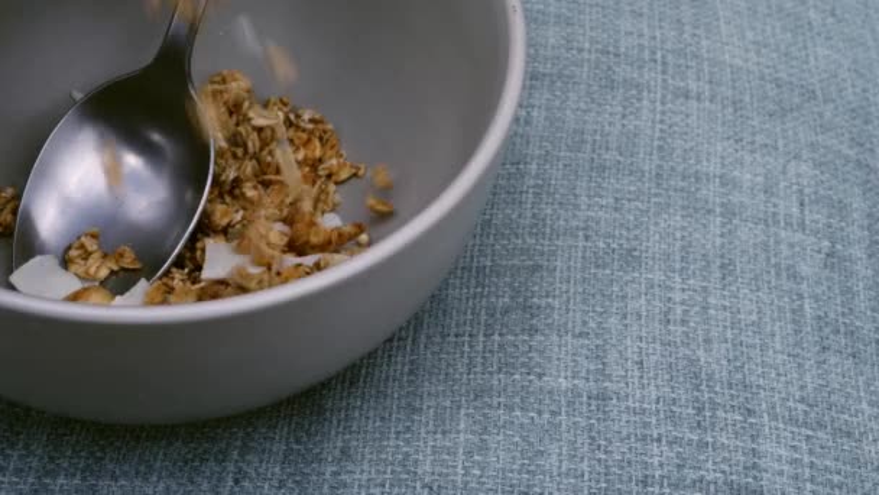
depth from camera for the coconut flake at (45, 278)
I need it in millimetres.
339 millimetres
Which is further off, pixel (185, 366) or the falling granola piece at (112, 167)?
the falling granola piece at (112, 167)
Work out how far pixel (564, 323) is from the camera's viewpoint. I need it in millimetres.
348 millimetres
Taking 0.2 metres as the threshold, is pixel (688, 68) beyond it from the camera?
yes
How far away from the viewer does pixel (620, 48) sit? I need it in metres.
0.40 metres
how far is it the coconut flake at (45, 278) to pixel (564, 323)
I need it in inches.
4 inches
